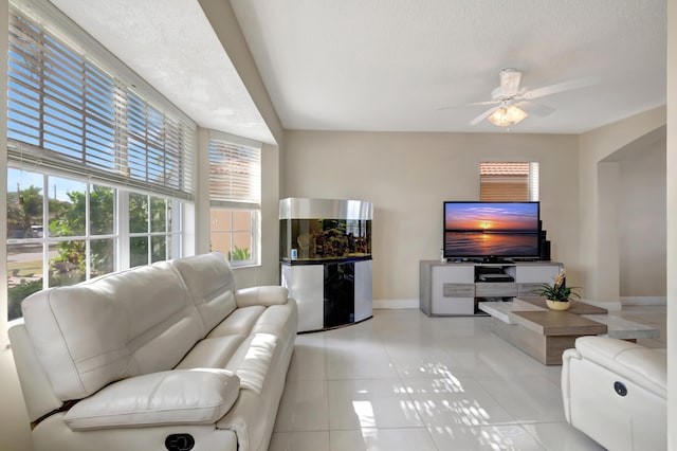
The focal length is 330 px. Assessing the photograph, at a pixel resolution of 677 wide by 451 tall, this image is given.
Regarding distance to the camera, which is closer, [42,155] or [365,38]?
[42,155]

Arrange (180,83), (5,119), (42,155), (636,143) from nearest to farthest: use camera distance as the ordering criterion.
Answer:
1. (5,119)
2. (42,155)
3. (180,83)
4. (636,143)

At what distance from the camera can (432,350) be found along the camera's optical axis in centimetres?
324

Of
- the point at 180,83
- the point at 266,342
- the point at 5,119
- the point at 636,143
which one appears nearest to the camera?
the point at 5,119

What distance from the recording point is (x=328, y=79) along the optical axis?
311cm

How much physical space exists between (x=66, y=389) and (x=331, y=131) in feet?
13.6

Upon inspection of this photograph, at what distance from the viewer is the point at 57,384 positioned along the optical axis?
1.28 meters

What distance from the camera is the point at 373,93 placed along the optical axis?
3432mm

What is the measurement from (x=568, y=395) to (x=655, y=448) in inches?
17.9

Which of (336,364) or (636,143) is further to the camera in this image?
(636,143)

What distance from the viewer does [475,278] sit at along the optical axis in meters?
4.51

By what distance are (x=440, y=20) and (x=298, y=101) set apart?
72.6 inches

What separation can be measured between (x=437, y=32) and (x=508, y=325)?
287 cm

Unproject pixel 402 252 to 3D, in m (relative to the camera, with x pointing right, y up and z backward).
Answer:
(0.94, -0.39, -4.87)

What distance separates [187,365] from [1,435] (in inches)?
29.1

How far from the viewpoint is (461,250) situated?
465cm

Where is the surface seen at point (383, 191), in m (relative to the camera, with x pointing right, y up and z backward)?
(0.66, 0.50, -4.86)

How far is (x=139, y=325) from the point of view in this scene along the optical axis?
5.39 feet

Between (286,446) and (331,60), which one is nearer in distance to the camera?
(286,446)

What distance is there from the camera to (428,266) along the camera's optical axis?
4.47m

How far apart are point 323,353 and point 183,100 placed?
2.59m

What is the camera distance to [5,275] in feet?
4.10

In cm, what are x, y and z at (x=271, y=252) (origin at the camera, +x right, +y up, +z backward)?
(-87, -35, -430)
